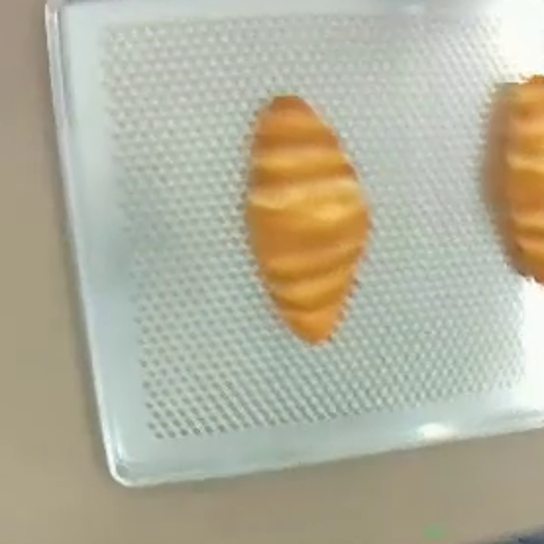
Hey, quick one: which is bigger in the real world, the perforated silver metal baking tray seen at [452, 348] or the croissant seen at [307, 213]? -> The perforated silver metal baking tray.
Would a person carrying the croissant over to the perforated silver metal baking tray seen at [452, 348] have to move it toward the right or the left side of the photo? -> Right.
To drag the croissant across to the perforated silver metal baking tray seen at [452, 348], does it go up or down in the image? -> Down.
